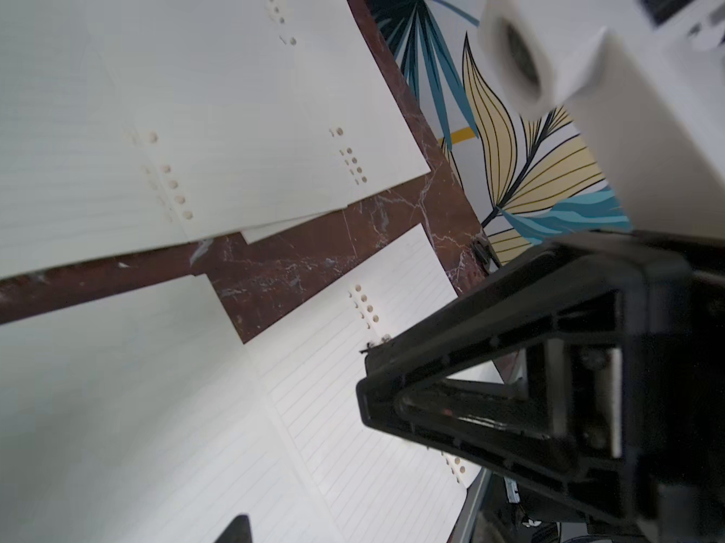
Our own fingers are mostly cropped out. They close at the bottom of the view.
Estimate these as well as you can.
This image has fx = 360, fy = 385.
### How far is the notebook located at (62, 446) laterally from where the fingertips are in centimetres?
left 12.7

### Forward distance along the tool axis, fingertips to the notebook located at (62, 446) in centimetres? Leave out the unit.
5.2

